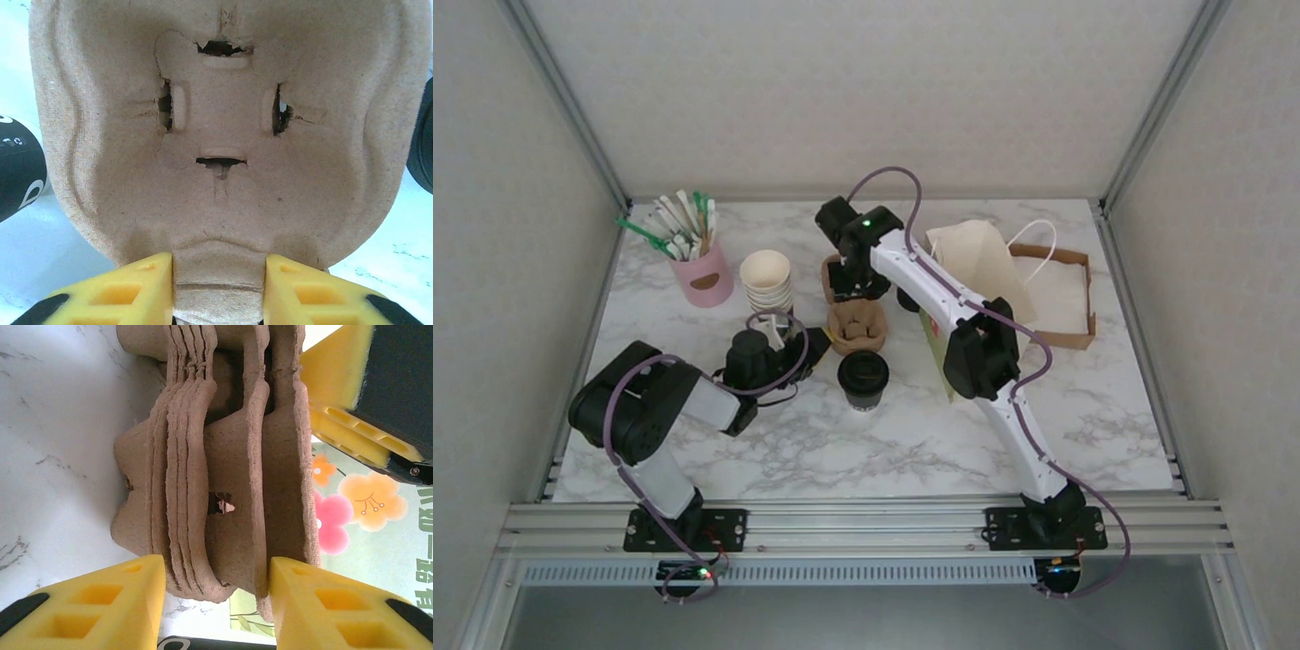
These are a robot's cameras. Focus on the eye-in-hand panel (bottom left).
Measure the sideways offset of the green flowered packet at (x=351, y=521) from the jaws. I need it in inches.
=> Roughly 4.9 in right.
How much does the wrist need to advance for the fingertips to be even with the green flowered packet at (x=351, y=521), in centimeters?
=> Approximately 13.2 cm.
